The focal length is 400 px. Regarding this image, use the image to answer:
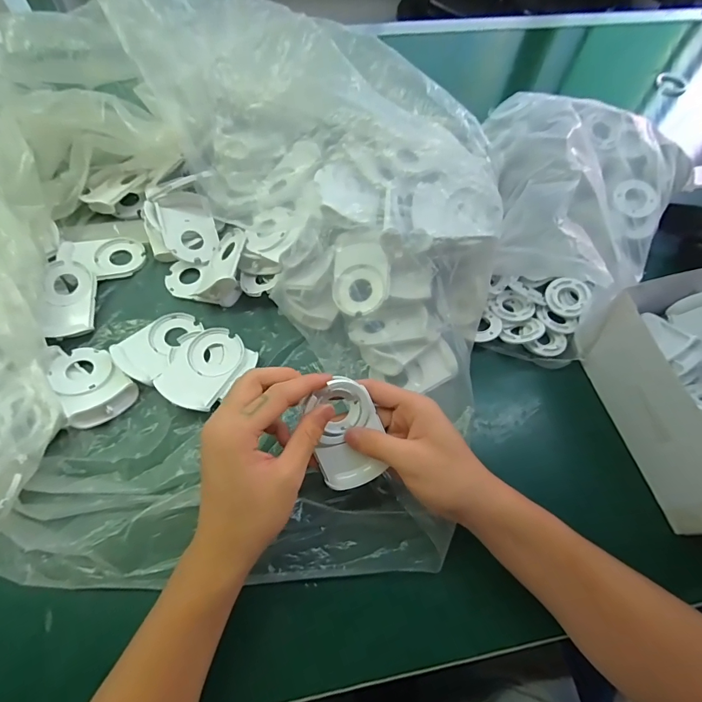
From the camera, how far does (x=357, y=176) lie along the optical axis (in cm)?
41.9

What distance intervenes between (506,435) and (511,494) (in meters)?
0.105

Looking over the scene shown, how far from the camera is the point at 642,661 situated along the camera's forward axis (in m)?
0.260

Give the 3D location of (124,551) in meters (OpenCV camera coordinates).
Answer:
(-0.173, 0.154, 0.305)

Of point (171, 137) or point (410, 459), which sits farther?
point (171, 137)

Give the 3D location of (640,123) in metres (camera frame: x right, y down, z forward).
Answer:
(0.318, -0.250, 0.438)

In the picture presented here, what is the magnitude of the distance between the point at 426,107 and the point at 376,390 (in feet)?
1.057

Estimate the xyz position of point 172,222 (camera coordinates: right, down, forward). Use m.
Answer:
(-0.197, -0.142, 0.440)

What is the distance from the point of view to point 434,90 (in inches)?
17.02

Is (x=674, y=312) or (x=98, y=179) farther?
(x=98, y=179)

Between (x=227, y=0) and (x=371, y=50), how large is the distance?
6.34 inches

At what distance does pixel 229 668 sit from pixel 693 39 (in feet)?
9.528

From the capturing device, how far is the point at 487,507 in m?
0.274

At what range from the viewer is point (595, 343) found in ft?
1.246

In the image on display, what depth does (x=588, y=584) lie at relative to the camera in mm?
261

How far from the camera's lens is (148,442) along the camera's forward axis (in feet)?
1.163

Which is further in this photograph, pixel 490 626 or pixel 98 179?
pixel 98 179

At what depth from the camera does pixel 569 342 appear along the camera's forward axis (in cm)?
42.1

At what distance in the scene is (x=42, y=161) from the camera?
448 mm

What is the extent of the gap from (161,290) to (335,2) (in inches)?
79.22

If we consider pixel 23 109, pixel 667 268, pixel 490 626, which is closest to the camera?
pixel 490 626

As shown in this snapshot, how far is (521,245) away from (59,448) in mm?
461

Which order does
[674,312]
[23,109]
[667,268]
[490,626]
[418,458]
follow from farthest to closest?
[667,268], [23,109], [674,312], [490,626], [418,458]
